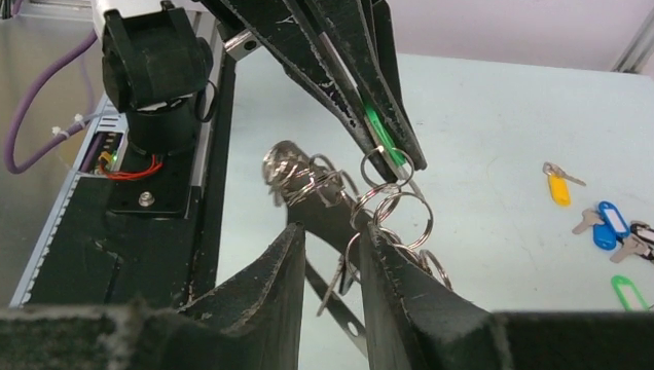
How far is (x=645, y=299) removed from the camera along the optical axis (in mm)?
427

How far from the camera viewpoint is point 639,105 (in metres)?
0.679

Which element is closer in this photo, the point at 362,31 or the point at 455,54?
the point at 362,31

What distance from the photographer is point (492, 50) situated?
77.6 centimetres

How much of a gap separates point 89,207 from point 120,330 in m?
0.429

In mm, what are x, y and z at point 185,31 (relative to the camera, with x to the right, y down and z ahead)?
(-122, -132, 380)

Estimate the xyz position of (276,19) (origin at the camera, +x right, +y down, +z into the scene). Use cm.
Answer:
(-1.6, -5.2, 13.8)

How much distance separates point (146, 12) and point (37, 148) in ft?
0.663

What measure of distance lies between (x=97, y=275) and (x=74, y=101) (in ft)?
0.823

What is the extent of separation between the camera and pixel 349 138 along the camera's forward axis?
536 mm

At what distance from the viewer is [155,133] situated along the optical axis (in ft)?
1.416

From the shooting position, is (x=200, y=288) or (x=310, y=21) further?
(x=200, y=288)

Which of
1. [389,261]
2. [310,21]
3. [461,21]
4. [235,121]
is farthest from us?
[461,21]

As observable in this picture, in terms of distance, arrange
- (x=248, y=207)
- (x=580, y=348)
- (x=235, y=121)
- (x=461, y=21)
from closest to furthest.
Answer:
(x=580, y=348) → (x=248, y=207) → (x=235, y=121) → (x=461, y=21)

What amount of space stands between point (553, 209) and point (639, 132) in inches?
10.12

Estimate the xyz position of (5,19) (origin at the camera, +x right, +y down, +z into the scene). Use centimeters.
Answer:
(-44.6, -23.0, 61.2)

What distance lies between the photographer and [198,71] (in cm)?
39.0

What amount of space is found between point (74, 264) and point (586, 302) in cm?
46.3

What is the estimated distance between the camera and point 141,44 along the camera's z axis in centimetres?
36.2

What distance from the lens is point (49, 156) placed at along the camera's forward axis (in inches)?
17.77

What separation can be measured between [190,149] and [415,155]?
0.361 metres

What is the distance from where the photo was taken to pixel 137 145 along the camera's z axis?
44.9 centimetres
